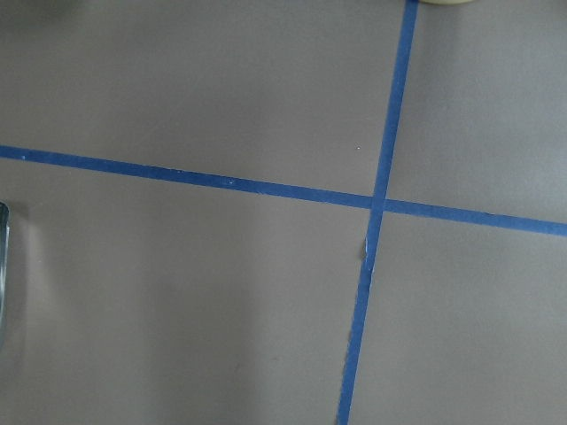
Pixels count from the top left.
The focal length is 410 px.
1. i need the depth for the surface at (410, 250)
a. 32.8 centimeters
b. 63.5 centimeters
a.
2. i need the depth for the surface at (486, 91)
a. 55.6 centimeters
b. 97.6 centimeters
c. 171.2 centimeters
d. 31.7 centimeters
d.
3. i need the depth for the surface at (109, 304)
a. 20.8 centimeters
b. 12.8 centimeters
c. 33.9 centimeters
c.
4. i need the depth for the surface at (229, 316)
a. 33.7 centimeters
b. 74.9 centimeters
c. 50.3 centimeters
a.
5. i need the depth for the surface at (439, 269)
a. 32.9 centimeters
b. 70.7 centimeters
a.
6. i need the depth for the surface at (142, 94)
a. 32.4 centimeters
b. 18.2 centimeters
a.
